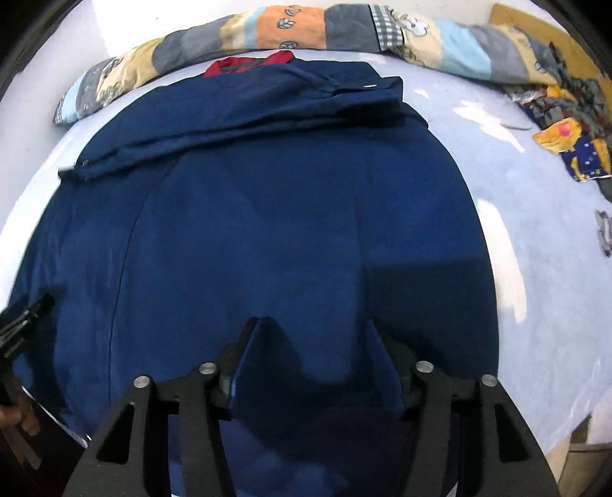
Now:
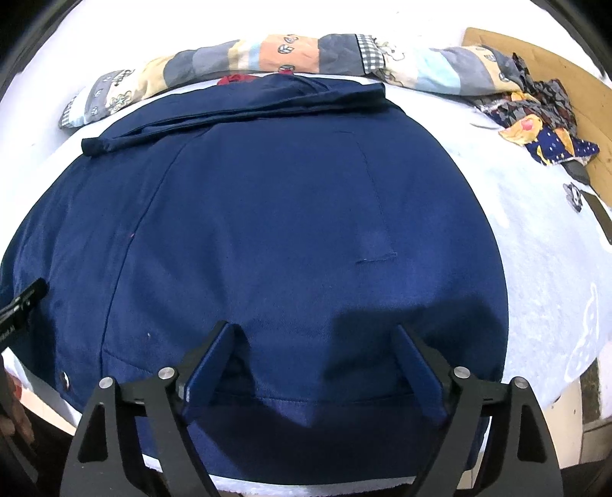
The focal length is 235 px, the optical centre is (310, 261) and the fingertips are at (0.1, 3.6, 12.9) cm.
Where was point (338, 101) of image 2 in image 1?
[337, 113]
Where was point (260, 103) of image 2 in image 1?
[239, 117]
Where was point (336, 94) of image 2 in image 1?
[335, 104]
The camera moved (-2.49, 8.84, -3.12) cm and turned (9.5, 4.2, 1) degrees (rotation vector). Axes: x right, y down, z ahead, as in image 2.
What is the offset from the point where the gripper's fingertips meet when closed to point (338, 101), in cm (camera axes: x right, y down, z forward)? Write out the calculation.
Match in image 1: (337, 113)
Lens distortion: too large to triangulate
Depth: about 22.8 cm
Right of the camera: about 3.3 cm
Down from the camera: about -18.8 cm
Offset = (right, down, depth) - fingertips = (3.3, -18.8, 22.8) - (0.1, 3.6, 12.9) = (3.2, -22.4, 9.9) cm
Between the fingers? no
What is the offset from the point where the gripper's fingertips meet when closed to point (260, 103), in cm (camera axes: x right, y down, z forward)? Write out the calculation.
Match in image 1: (239, 117)
Lens distortion: too large to triangulate
Depth: about 24.0 cm
Right of the camera: about -6.2 cm
Down from the camera: about -19.7 cm
Offset = (right, down, depth) - fingertips = (-6.2, -19.7, 24.0) - (0.1, 3.6, 12.9) = (-6.3, -23.3, 11.1) cm
Between the fingers? no
